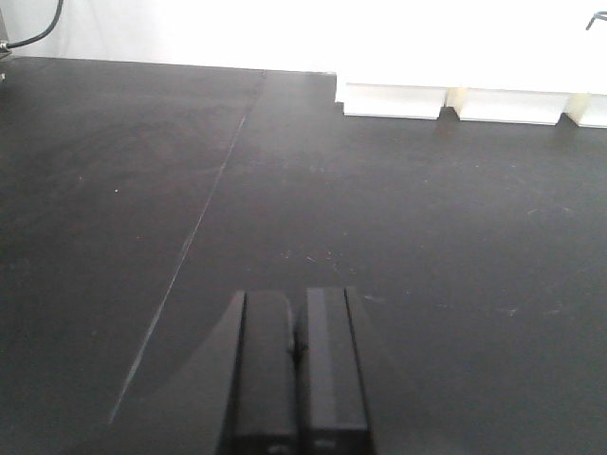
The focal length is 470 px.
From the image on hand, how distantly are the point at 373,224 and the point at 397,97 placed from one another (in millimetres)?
269

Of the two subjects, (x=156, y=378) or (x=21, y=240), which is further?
(x=21, y=240)

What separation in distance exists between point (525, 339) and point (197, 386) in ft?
0.969

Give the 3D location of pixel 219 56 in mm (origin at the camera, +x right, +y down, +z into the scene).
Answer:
(-132, -266, 825)

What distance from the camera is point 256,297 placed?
111mm

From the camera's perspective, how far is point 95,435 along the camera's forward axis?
24.8 cm

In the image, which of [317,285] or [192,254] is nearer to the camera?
[317,285]

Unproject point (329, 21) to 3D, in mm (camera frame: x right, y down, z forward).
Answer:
(57, -308, 779)

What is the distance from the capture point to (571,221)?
436 mm

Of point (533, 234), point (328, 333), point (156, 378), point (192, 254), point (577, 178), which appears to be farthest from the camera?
point (577, 178)

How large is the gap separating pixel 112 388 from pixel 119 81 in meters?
0.583

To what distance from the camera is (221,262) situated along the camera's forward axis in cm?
37.2

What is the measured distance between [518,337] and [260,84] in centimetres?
55.4

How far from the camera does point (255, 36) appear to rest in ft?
2.633

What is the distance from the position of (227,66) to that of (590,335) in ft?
2.261

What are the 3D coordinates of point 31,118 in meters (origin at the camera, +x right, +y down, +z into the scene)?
(-0.339, -0.116, 0.609)

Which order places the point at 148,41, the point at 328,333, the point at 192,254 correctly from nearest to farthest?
the point at 328,333
the point at 192,254
the point at 148,41

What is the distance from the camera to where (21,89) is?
2.287 feet

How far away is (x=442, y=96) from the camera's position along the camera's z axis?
613mm

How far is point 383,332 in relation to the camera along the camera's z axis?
313 millimetres

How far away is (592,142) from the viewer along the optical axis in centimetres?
58.8

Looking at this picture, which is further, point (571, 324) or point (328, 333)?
point (571, 324)

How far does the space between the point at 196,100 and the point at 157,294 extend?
1.326ft
